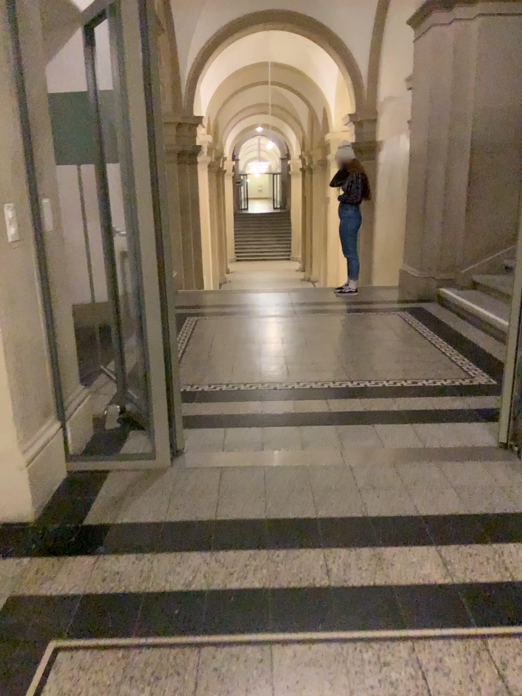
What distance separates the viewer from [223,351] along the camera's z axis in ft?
14.9

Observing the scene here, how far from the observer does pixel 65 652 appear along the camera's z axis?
1.61 metres

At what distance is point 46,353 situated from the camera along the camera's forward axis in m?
2.48

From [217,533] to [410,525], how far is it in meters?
0.73

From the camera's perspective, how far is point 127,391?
137 inches

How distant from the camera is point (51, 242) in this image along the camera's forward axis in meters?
2.52

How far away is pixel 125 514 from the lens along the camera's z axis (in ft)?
7.55

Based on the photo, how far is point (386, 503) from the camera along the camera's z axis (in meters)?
2.35

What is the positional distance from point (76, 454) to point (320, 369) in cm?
188

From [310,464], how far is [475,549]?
868 mm

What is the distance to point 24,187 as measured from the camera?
2.24 m

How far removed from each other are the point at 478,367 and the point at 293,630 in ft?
9.38

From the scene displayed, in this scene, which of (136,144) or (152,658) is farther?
(136,144)

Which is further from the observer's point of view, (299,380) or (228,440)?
(299,380)

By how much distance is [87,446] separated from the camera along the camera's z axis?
2904 millimetres

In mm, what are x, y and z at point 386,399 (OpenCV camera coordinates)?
(767, 361, 3492)

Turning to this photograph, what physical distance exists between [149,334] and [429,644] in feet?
5.39

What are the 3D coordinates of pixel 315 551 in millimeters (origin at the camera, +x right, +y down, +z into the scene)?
(196, 748, 2031)

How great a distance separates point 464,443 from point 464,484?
0.46m

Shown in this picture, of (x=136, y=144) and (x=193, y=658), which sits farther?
(x=136, y=144)

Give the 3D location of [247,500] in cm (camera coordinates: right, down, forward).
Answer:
(-5, 67, 239)

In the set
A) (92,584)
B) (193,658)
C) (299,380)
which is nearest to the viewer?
(193,658)

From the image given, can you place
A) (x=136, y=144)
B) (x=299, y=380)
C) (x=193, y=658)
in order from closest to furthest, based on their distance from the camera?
(x=193, y=658) → (x=136, y=144) → (x=299, y=380)
